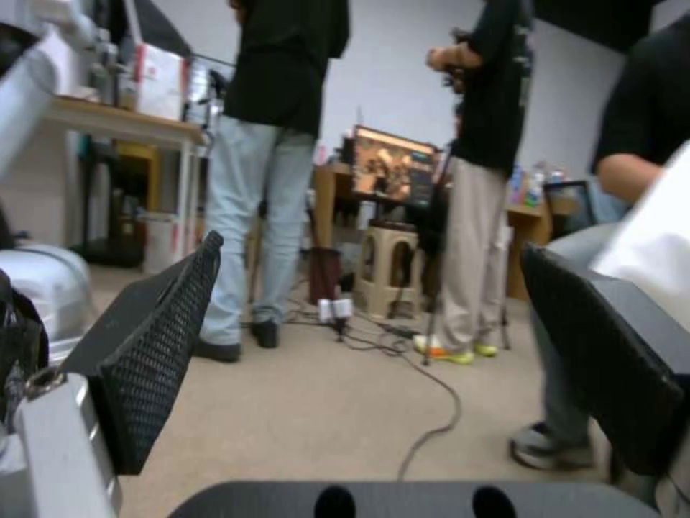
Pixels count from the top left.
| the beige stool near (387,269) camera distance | 7ft |
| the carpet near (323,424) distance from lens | 3ft |
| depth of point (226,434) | 3ft |
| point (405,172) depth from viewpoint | 7ft |
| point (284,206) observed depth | 4ft |
